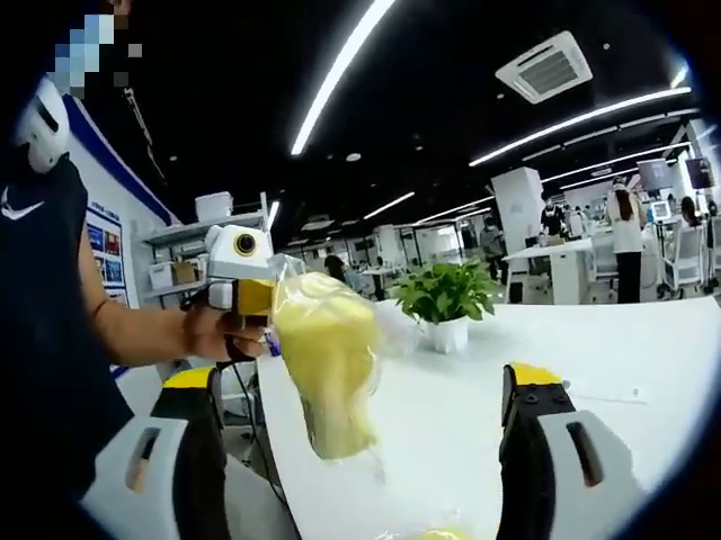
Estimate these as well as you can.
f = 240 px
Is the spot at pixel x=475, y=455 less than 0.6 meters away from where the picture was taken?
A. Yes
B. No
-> A.
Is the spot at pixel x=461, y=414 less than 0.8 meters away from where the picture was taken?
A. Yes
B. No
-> A.
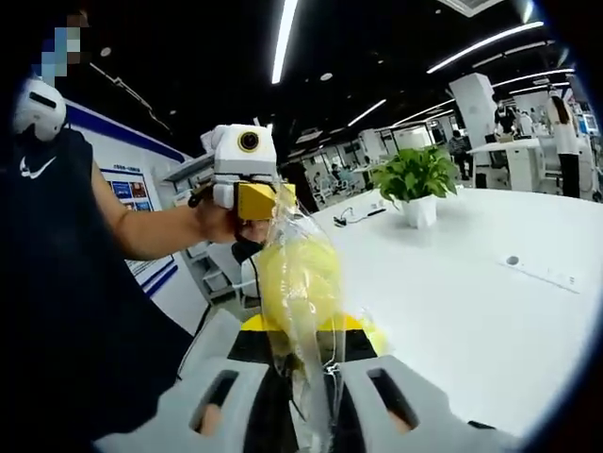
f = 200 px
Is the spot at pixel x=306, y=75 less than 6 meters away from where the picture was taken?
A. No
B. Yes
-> B.
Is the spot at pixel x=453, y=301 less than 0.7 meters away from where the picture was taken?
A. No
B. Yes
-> B.
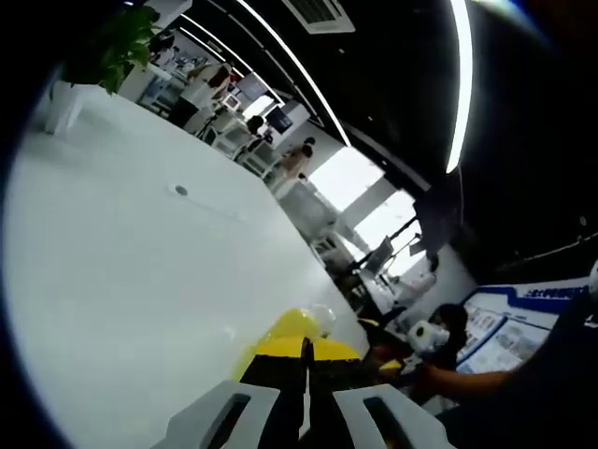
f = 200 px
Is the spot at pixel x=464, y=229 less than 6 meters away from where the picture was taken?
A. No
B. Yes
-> B.
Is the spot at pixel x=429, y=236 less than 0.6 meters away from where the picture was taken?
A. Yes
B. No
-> B.
